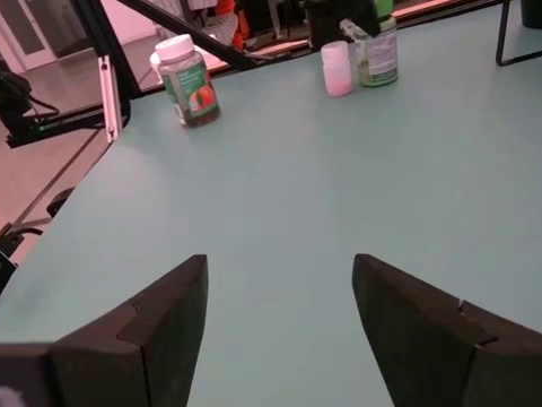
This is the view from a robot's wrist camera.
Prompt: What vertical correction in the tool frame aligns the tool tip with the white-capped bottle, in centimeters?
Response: You need 5.9 centimeters up.

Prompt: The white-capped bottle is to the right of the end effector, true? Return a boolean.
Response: False

